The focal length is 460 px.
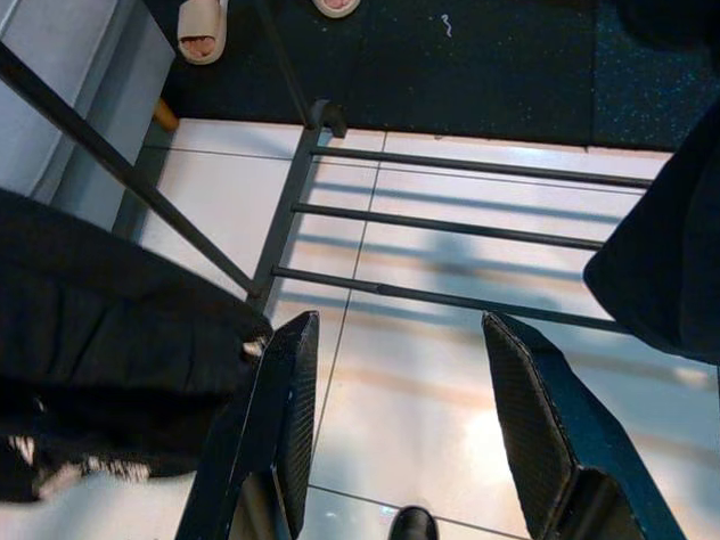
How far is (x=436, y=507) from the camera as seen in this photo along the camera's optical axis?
60.3 centimetres

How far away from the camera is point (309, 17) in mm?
989

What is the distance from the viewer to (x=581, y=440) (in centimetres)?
7.0

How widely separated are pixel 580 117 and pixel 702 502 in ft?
1.960

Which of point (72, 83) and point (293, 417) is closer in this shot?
point (293, 417)

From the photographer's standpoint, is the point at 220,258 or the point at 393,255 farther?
the point at 393,255

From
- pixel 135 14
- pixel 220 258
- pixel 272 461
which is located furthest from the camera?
pixel 135 14

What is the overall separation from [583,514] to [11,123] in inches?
26.56

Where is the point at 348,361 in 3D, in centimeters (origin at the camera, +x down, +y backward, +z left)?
(13.9, -69.8, 1.8)

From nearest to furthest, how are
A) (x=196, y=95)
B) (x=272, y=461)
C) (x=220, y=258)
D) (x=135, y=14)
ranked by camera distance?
(x=272, y=461), (x=220, y=258), (x=135, y=14), (x=196, y=95)

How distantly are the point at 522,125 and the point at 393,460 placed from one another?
599mm

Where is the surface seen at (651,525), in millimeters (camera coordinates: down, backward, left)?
(34, -61, -39)

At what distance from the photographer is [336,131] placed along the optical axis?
33.65 inches

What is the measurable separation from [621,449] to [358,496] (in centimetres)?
62.1

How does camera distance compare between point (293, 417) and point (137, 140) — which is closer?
point (293, 417)

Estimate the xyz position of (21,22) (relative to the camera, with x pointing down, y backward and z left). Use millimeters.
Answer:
(-320, -588, 438)

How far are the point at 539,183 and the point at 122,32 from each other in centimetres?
69.6

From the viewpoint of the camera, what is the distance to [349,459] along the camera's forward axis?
64.2cm

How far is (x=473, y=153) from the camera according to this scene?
81.4cm

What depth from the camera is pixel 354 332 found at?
2.346 feet

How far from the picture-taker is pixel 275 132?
89.6 centimetres

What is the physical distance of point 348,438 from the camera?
2.144 ft

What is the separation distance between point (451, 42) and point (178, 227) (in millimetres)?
705
